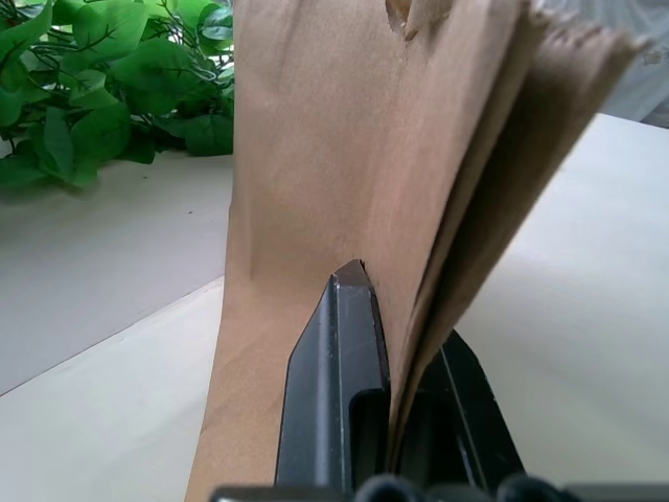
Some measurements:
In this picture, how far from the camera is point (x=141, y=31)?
273 mm
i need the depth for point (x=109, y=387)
153 mm
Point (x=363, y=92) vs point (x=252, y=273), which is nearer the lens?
point (x=363, y=92)
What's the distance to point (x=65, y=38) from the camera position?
267 mm
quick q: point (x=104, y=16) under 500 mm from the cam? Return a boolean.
true
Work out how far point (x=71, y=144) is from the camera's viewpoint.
261 mm
